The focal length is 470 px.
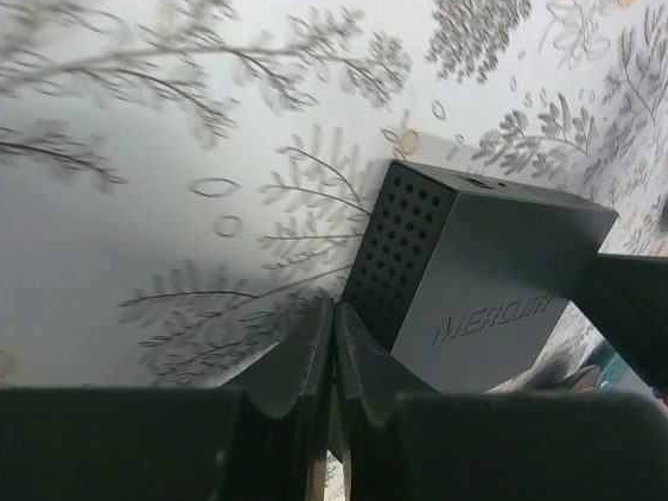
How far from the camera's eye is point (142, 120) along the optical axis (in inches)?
3.42

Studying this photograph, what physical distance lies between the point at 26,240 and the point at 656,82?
304mm

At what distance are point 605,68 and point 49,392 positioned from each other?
0.784 ft

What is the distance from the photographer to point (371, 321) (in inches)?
5.81

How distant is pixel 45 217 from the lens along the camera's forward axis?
0.275 ft

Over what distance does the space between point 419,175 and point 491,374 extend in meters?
0.129

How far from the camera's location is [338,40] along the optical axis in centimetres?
10.7

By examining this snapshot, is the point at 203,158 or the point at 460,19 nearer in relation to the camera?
the point at 203,158

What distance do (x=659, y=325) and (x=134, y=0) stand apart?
0.843 feet

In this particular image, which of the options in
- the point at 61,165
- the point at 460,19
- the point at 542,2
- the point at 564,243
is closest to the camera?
the point at 61,165

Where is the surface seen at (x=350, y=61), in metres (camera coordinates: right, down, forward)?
(0.004, -0.045, 0.111)

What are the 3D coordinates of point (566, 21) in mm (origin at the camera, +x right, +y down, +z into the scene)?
(84, -82, 166)

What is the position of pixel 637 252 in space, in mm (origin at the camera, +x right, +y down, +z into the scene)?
(290, 2, 438)

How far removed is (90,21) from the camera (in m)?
0.074

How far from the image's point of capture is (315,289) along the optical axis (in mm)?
144

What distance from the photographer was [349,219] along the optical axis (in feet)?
0.454

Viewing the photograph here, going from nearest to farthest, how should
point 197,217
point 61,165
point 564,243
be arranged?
1. point 61,165
2. point 197,217
3. point 564,243

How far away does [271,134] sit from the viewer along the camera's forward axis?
0.107m

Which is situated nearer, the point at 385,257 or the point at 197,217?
the point at 197,217

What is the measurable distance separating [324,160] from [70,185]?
6.0 centimetres

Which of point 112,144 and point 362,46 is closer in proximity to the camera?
point 112,144

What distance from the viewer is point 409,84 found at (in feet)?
0.422

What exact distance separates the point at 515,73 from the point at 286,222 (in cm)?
9.9
